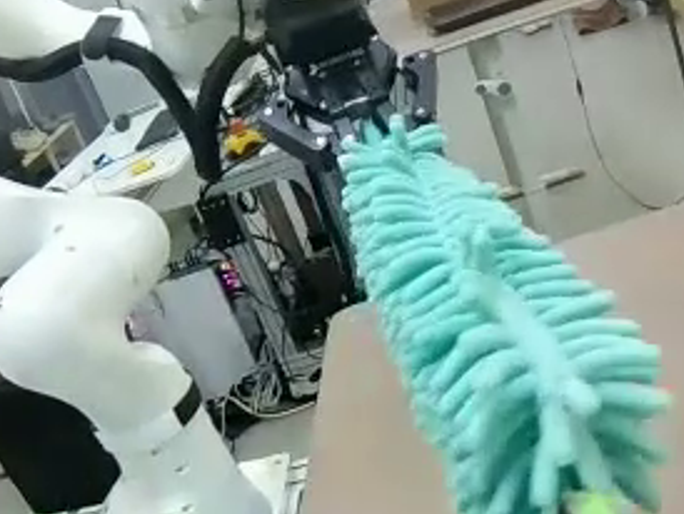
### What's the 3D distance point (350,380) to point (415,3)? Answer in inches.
69 in

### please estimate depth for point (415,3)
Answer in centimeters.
246 cm

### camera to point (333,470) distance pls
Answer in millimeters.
813 mm

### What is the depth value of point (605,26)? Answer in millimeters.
5200 mm

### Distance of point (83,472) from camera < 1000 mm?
no

